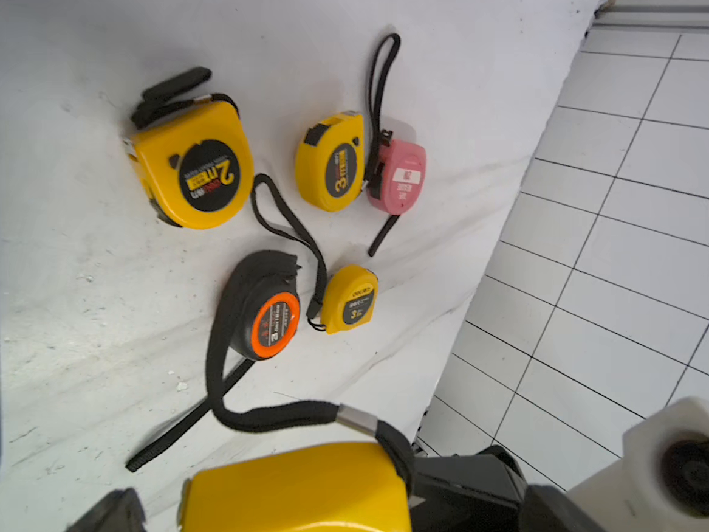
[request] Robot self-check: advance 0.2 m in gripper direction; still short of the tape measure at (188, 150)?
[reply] No.
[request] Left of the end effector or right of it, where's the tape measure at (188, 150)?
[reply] Left.
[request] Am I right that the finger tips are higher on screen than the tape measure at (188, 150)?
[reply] No.
